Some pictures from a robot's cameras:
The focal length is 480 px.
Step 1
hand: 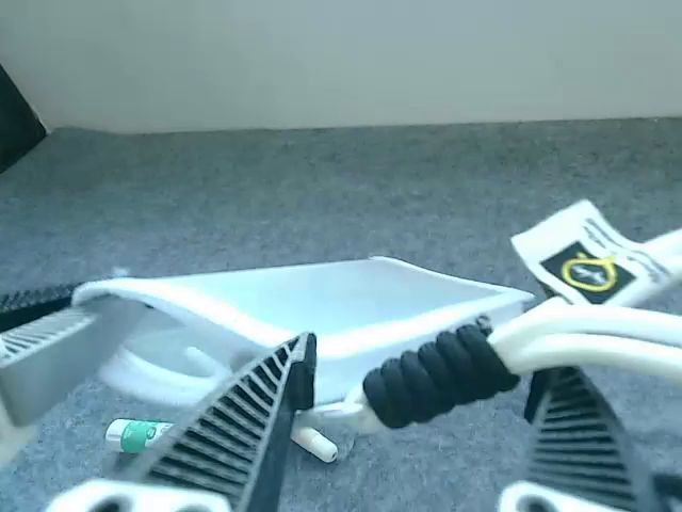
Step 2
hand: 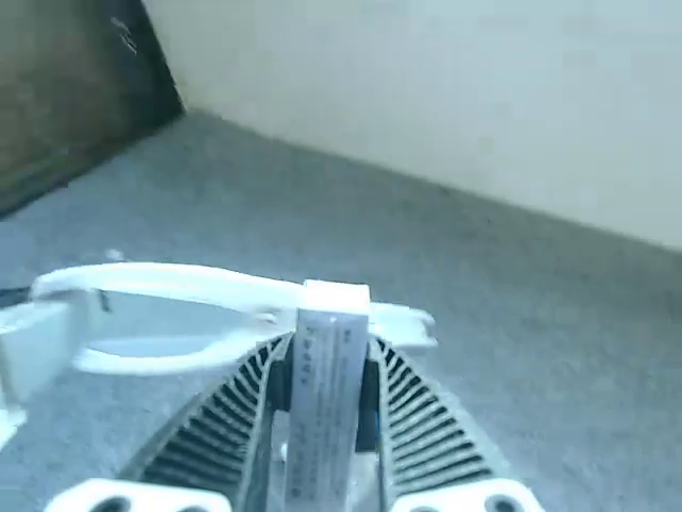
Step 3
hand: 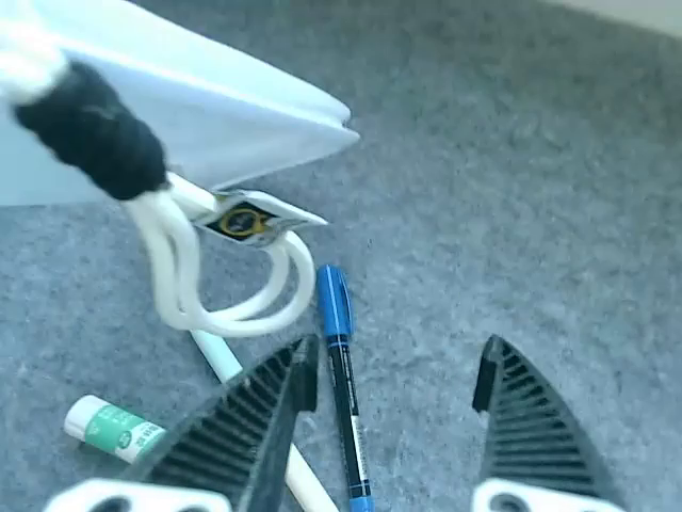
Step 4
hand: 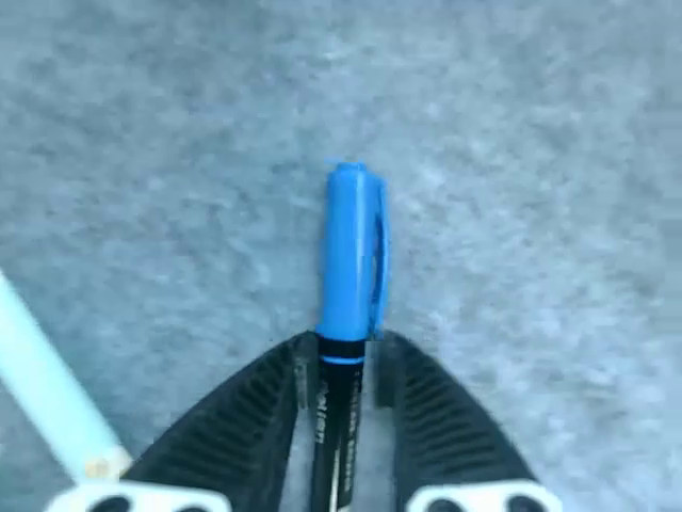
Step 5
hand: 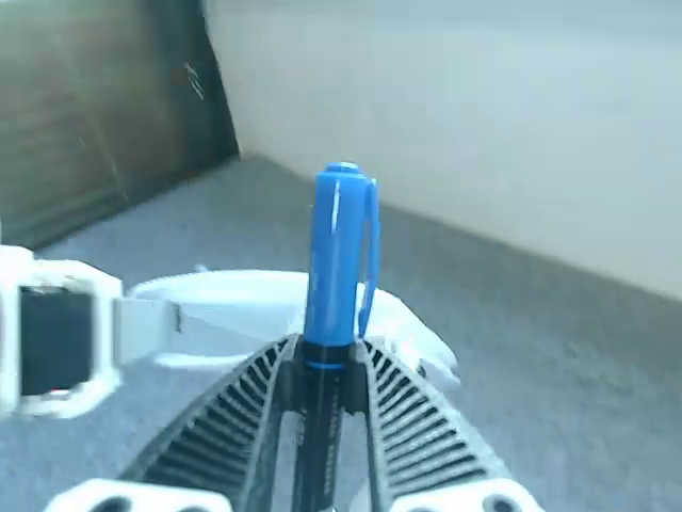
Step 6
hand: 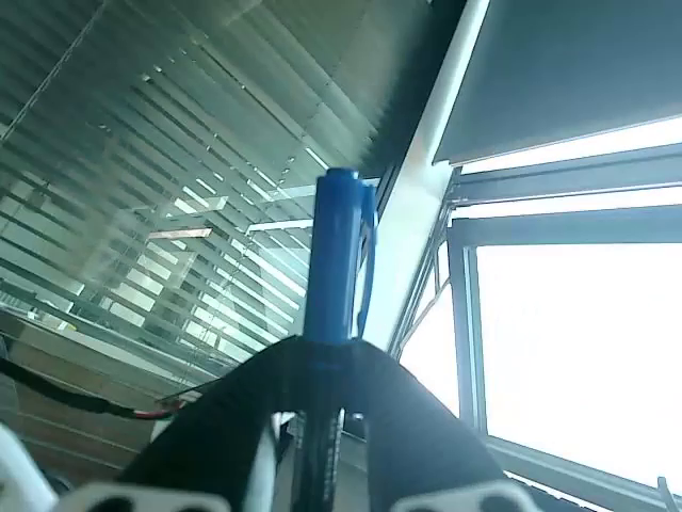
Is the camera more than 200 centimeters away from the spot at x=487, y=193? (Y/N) N
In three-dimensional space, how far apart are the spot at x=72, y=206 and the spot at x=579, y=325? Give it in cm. 68.6 centimeters
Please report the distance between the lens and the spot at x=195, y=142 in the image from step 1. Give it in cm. 62.3 centimeters
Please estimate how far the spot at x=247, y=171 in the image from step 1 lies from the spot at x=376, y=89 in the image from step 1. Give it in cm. 17.3 centimeters
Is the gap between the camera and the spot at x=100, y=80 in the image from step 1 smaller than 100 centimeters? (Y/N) Y
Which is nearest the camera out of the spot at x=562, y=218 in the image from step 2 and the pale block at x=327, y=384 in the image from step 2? The pale block at x=327, y=384 in the image from step 2
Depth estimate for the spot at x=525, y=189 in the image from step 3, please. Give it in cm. 30.8 centimeters
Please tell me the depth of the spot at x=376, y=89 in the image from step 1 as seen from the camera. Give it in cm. 54.4 centimeters
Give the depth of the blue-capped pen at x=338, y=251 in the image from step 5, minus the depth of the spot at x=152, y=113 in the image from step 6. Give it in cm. -51.5 centimeters
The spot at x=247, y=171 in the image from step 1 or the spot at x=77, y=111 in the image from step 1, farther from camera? The spot at x=77, y=111 in the image from step 1
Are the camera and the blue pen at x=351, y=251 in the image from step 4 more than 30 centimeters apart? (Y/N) N
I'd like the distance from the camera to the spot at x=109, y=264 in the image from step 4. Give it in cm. 12.2 centimeters
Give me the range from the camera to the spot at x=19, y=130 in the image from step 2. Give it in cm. 58.6 centimeters
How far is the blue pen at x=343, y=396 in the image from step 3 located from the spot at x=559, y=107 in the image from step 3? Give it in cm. 25.2 centimeters
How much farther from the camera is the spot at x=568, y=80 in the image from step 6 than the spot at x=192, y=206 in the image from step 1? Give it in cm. 15.4 centimeters
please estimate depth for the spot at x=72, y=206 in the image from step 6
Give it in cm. 58.1 centimeters
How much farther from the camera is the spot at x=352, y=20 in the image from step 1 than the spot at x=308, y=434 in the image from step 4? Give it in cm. 37.7 centimeters
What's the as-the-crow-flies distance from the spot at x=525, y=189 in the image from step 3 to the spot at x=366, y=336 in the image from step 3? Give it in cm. 14.2 centimeters
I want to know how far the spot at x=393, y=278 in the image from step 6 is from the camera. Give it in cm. 82.1 centimeters
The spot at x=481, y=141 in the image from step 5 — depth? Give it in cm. 51.5 centimeters
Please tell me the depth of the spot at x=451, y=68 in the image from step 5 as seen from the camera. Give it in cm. 49.3 centimeters
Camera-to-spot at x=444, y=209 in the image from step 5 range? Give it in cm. 58.9 centimeters
